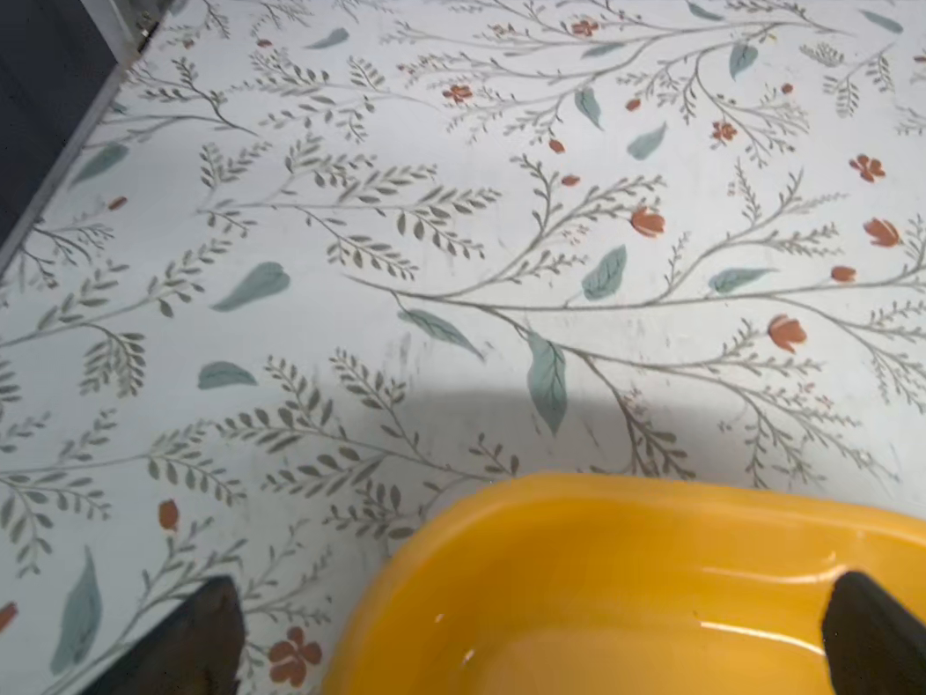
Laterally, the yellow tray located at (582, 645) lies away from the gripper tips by 0.016 m right.
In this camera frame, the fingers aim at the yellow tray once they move down.
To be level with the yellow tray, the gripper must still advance 0.048 m.
